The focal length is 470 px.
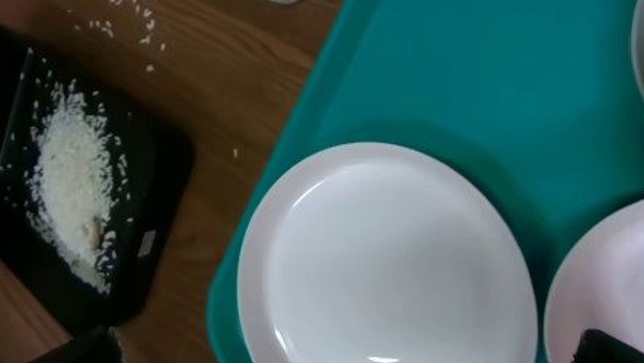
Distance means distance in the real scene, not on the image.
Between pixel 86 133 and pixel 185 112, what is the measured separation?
119mm

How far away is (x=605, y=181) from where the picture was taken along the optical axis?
22.5 centimetres

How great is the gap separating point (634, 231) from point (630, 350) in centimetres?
16.2

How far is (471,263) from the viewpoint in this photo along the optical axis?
0.839 feet

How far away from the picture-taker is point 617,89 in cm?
22.3

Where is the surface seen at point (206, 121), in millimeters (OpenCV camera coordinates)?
(-87, -45, 363)

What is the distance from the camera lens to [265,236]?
1.039 feet

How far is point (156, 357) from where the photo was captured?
1.285ft

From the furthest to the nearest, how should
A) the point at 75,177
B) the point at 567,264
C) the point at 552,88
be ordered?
the point at 75,177
the point at 552,88
the point at 567,264

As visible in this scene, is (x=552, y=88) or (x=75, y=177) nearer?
(x=552, y=88)

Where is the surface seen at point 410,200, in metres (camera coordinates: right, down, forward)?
(0.051, 0.011, 0.270)

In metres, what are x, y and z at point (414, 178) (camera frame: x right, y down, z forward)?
(0.052, -0.002, 0.264)

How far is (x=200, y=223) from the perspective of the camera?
14.40 inches

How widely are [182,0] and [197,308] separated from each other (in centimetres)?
24.0

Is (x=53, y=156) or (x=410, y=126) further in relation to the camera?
(x=53, y=156)

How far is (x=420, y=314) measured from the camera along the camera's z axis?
27.2cm

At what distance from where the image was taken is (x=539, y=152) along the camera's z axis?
0.790 ft

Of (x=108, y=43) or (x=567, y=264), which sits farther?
(x=108, y=43)

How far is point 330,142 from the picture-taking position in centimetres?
30.6

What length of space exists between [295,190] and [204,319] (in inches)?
5.42

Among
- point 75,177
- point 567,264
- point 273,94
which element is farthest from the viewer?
point 75,177

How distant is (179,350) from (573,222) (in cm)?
30.2

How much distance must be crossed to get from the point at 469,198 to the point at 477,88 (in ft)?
0.205
